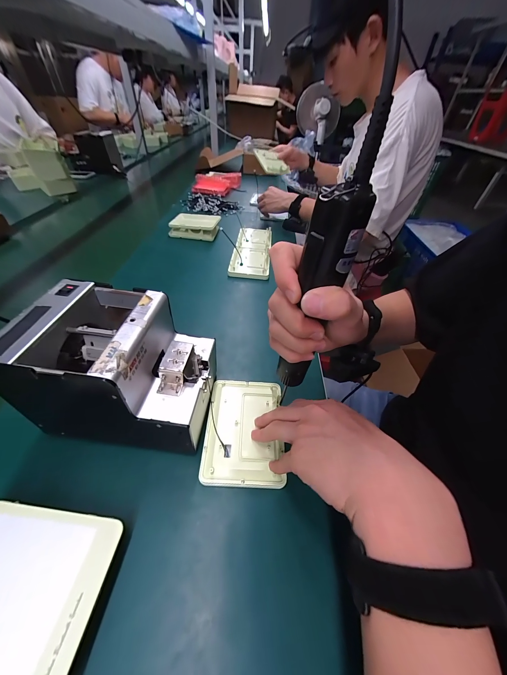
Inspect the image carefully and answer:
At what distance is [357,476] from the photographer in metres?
0.157

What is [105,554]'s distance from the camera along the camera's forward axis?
0.203 metres

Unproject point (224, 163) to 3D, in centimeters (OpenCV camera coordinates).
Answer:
(-15.3, -90.9, 125.8)

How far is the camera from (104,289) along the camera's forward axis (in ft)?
0.915

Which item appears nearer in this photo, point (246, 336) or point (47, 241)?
point (246, 336)

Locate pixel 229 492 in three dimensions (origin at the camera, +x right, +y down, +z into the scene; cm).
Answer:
(-2.7, 17.3, 26.9)

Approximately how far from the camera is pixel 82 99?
1.681m

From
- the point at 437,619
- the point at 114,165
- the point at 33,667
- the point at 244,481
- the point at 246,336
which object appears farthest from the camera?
the point at 114,165

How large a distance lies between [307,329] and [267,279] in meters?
0.399

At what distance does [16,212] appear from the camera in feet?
3.305

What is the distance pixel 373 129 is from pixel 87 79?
101.95 inches

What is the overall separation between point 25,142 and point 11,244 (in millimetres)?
465

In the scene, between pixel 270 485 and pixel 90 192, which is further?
pixel 90 192

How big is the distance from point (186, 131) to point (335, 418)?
2867 millimetres

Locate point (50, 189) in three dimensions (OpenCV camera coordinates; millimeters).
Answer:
(-731, -535, 870)

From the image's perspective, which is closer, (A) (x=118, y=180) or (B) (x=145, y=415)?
(B) (x=145, y=415)

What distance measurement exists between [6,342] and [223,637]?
12.08 inches

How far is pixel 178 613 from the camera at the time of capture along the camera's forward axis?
0.677 ft

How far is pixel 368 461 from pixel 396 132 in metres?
0.718

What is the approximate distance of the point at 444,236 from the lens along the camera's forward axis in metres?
1.682

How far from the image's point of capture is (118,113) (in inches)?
74.26

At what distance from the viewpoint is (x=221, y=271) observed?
2.013 ft

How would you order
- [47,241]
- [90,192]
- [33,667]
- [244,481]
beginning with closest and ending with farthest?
[33,667] → [244,481] → [47,241] → [90,192]
